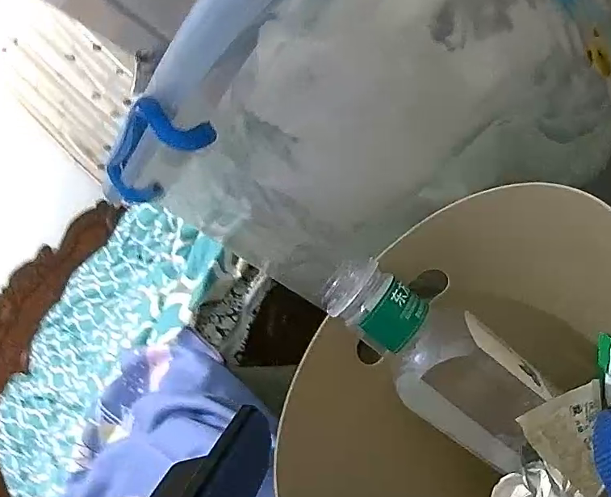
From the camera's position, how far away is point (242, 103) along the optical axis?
0.941ft

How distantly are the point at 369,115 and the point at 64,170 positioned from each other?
2532mm

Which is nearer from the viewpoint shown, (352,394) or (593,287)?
(593,287)

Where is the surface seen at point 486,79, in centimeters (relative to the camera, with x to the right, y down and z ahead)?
(8.4, -8.5, 22.3)

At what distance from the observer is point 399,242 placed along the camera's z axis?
299mm

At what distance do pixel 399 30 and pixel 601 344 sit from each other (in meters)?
0.22

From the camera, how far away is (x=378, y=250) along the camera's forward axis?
36.2 cm

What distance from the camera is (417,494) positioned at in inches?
10.50

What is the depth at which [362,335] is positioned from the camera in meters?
0.28

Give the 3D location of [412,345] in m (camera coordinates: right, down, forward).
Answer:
(0.058, 0.053, 0.266)

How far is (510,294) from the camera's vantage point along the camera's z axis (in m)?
0.28

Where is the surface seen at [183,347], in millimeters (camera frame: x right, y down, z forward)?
(-131, 100, 507)

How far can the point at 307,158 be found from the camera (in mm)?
308

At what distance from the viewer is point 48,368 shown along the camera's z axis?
1.88 metres

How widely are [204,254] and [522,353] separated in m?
0.46

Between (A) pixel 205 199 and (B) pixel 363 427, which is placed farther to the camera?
(A) pixel 205 199

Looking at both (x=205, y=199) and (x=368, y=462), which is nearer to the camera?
(x=368, y=462)

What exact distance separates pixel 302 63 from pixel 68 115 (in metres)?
2.21

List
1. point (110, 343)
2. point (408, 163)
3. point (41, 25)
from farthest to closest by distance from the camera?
point (41, 25) > point (110, 343) > point (408, 163)

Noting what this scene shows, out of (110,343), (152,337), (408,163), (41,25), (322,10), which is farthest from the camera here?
(41,25)

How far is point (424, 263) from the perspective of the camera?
0.980 feet

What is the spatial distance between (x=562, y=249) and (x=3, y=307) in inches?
98.34

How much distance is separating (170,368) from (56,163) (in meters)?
2.31
